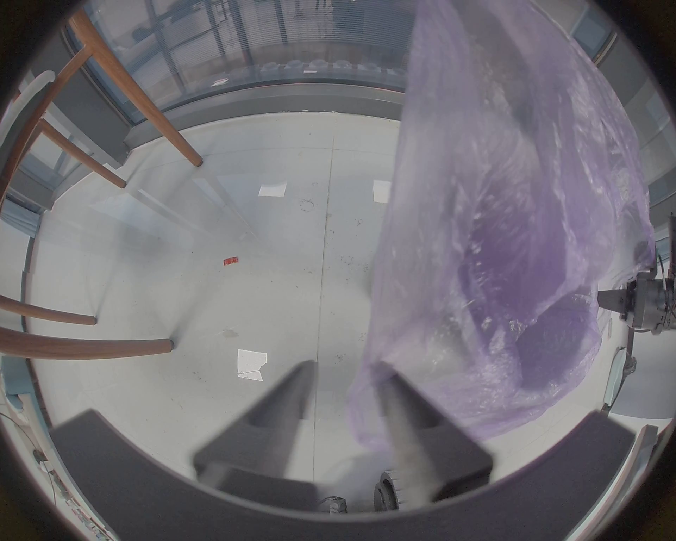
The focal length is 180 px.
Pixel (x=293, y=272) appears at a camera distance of 32.6 cm.
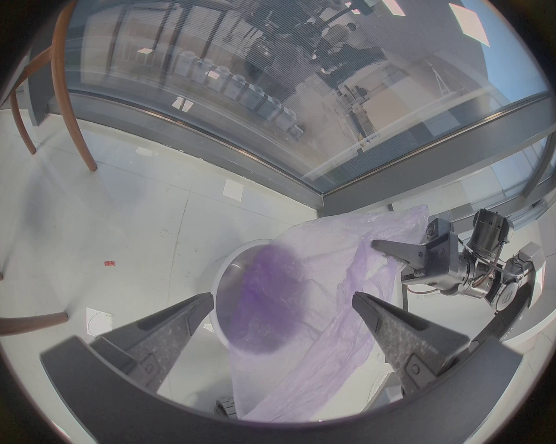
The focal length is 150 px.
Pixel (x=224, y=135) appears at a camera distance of 49.7 cm.
